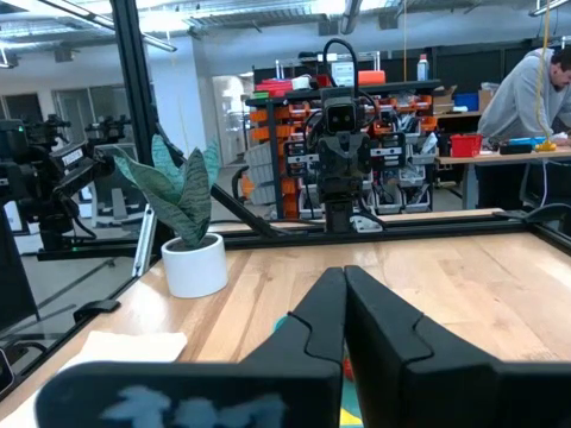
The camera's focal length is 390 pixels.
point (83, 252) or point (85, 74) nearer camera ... point (83, 252)
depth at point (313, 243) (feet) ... 2.5
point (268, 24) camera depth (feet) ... 15.9
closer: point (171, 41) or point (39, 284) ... point (39, 284)
